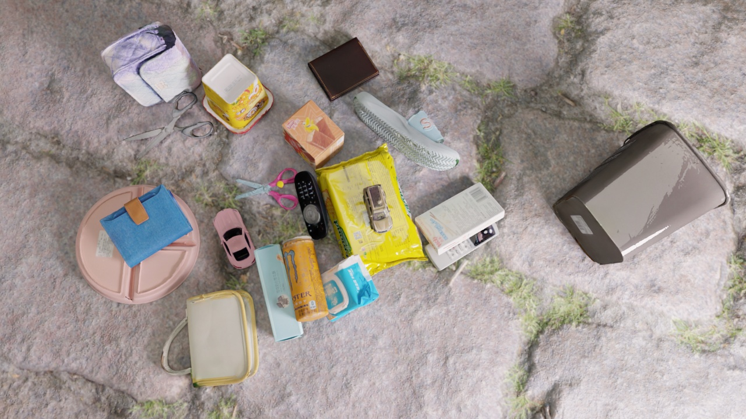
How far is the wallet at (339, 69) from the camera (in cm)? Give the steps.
Edge pixels: (319, 84), (368, 55)
Real size across the view ≈ 12.0 cm
Apparent size = sqrt((368 - 319)^2 + (84 - 55)^2) = 57 px
Focal length ≈ 530 px
Distance from the camera = focal length * real size / apparent size = 530 * 12.0 / 57 = 111.6 cm
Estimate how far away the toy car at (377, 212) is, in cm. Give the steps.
Edge pixels: (371, 185), (383, 233)
Real size across the view ≈ 9.0 cm
Apparent size = sqrt((383 - 371)^2 + (233 - 185)^2) = 49 px
Distance from the camera = focal length * real size / apparent size = 530 * 9.0 / 49 = 97.3 cm
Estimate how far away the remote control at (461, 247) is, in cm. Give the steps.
Edge pixels: (426, 255), (498, 232)
Real size across the view ≈ 15.1 cm
Apparent size = sqrt((498 - 426)^2 + (255 - 232)^2) = 76 px
Distance from the camera = focal length * real size / apparent size = 530 * 15.1 / 76 = 105.3 cm
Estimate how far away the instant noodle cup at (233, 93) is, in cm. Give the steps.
Edge pixels: (209, 70), (260, 119)
Real size across the view ≈ 13.5 cm
Apparent size = sqrt((260 - 209)^2 + (119 - 70)^2) = 71 px
Distance from the camera = focal length * real size / apparent size = 530 * 13.5 / 71 = 100.8 cm
